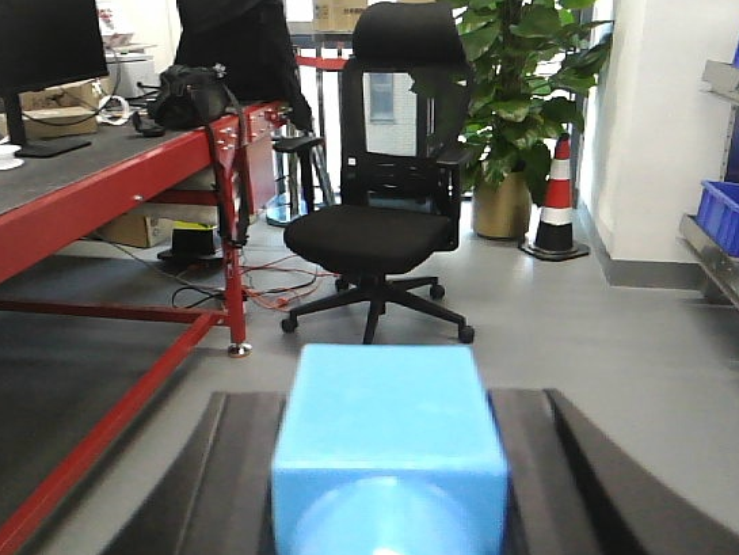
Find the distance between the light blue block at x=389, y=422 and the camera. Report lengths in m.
roughly 0.090 metres
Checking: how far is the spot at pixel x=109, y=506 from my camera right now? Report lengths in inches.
roughly 63.4 inches
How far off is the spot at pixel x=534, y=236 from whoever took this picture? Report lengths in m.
roughly 2.932 metres
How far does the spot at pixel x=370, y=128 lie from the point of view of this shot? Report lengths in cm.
roughly 235.6 centimetres
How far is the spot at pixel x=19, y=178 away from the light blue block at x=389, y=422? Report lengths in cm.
roughly 156.9 centimetres
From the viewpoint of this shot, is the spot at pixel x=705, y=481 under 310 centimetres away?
yes
